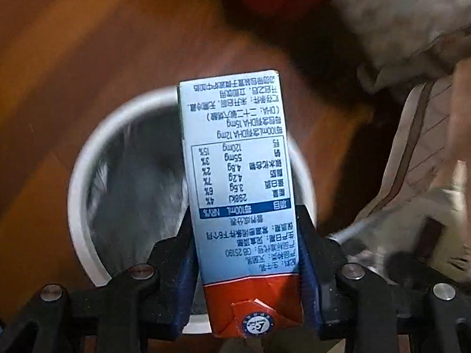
Operator: Could you tell me the width of the small milk carton near (232, 117)?
Robot: ~3.2 cm.
